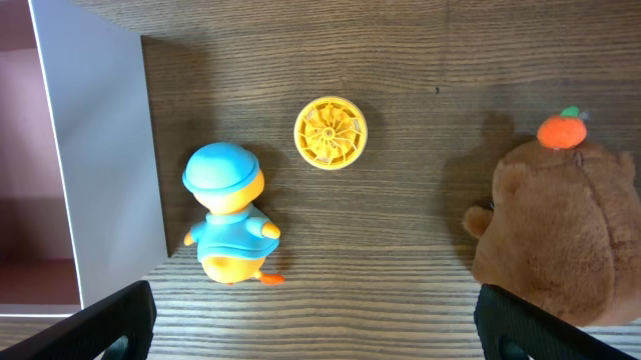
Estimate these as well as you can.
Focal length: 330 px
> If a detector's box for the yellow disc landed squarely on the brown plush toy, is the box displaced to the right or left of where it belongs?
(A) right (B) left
(A) right
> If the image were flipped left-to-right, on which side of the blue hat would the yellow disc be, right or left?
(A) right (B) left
(B) left
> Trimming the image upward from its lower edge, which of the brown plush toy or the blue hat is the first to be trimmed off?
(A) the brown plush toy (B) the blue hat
(A) the brown plush toy
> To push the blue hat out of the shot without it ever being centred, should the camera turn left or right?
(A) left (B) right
(B) right
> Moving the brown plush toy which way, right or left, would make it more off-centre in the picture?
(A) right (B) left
(A) right
